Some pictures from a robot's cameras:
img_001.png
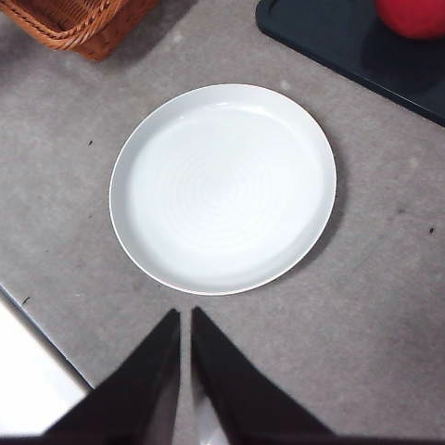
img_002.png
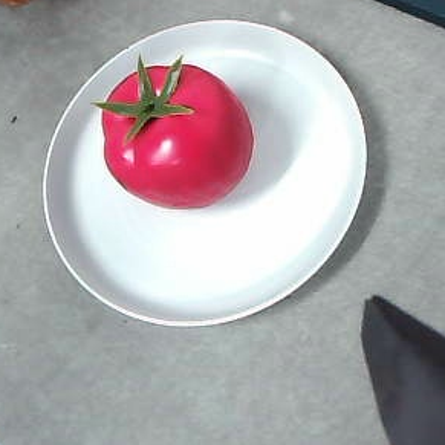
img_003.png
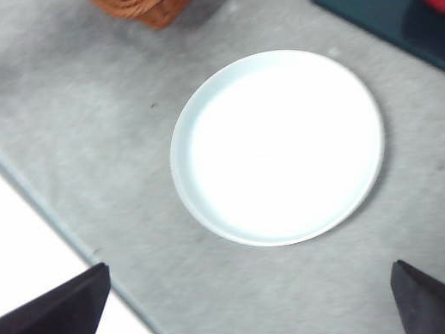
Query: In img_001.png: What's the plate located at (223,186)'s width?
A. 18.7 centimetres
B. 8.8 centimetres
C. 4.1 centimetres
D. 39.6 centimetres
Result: A
